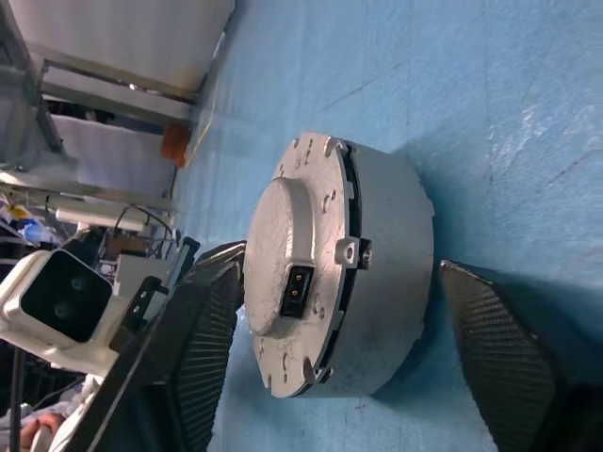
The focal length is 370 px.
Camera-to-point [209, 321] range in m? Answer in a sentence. The range from the camera to point [209, 321] is 0.076 m.
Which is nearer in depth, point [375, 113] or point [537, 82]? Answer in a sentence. Of point [537, 82] and point [375, 113], the one nearer the lens is point [537, 82].
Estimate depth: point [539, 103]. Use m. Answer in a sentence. The distance from the camera to point [539, 103] is 0.100 m.
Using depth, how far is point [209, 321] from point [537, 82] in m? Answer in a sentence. The distance from point [209, 321] to point [537, 82] is 0.105 m.
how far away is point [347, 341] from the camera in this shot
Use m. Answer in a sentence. From the viewpoint of this photo, point [347, 341] is 0.098 m away.
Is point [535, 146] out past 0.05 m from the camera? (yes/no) yes
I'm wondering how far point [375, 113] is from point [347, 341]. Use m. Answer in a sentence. Point [347, 341] and point [375, 113] are 0.118 m apart.
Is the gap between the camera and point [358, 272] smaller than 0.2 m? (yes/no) yes
